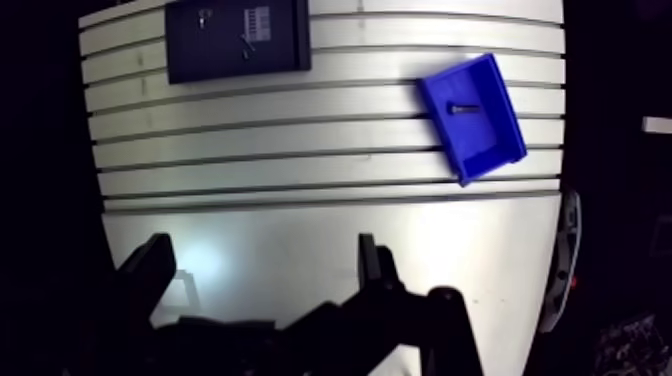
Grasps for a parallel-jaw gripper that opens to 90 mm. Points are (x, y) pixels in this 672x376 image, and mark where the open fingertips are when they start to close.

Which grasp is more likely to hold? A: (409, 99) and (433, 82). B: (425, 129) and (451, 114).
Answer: B

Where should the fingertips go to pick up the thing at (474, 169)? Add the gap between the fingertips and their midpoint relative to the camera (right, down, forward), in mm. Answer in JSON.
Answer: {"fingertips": [[482, 108], [523, 116]], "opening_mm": 65, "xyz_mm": [242, -122, 493]}

